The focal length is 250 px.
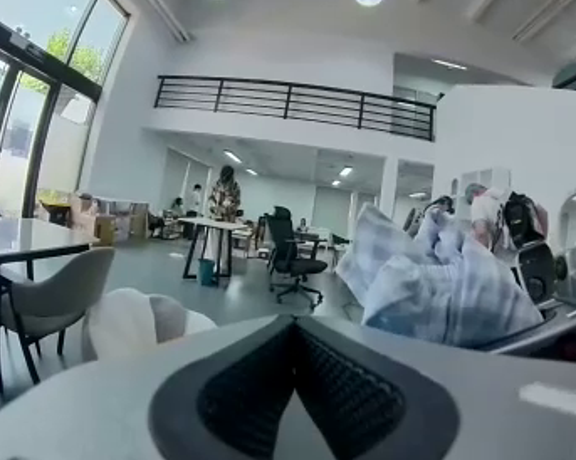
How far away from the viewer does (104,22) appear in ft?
9.62

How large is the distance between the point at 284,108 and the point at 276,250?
2.98 metres

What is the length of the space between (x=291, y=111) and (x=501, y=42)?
16.663ft

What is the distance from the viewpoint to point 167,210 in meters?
6.25

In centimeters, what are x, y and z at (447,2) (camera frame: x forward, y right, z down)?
(359.7, 349.8, -479.8)

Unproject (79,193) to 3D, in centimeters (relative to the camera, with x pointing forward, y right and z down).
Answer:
(326.3, -323.0, -47.1)

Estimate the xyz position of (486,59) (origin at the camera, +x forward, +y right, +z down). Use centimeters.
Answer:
(373.8, 418.9, -343.3)

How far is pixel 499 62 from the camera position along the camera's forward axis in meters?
3.70

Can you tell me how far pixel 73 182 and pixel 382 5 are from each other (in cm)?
680.7

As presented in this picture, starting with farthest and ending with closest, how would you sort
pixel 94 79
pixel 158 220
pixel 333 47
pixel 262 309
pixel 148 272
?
1. pixel 158 220
2. pixel 333 47
3. pixel 94 79
4. pixel 148 272
5. pixel 262 309

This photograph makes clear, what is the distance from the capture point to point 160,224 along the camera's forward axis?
17.966 feet

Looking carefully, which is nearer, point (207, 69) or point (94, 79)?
point (94, 79)

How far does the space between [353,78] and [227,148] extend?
331.0cm

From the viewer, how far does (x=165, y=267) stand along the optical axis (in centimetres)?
310.0

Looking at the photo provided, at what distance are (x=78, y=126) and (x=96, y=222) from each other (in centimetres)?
171.3

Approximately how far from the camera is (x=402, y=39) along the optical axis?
391.4 cm

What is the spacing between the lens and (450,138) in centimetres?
349.8

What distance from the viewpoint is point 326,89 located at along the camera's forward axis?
13.938 ft

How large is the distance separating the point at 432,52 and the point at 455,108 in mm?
1683

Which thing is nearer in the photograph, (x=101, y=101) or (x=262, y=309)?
(x=262, y=309)

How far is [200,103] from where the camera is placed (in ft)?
14.86

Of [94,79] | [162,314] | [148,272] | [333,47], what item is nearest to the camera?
[162,314]
